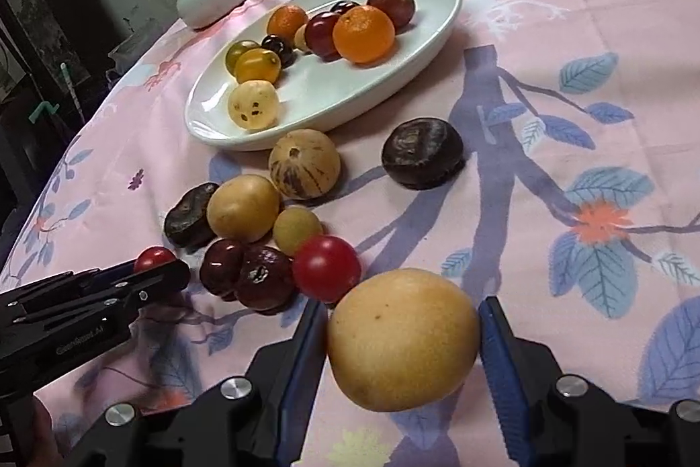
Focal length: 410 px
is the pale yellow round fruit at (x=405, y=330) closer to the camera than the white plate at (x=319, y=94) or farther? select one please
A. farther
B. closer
B
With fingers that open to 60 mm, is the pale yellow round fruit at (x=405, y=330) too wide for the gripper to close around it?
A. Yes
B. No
B
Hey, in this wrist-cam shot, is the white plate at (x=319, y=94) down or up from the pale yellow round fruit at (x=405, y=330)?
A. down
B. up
B
